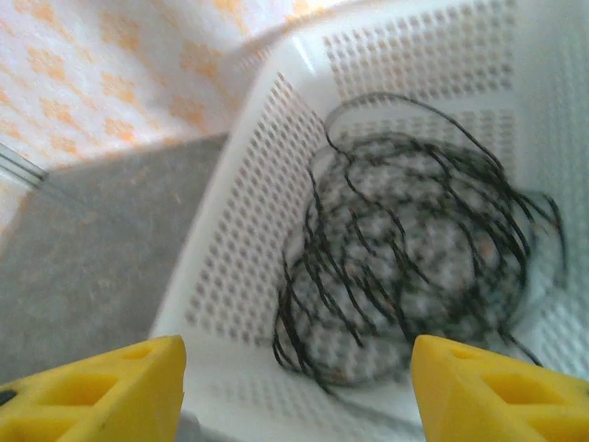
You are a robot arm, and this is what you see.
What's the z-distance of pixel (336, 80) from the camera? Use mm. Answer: 382
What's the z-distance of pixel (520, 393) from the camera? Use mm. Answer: 71
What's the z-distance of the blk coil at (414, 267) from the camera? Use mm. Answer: 282
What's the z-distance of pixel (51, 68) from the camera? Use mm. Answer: 477
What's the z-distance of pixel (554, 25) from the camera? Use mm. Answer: 261
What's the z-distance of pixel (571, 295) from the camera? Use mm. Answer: 195
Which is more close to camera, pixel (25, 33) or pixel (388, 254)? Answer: pixel (388, 254)
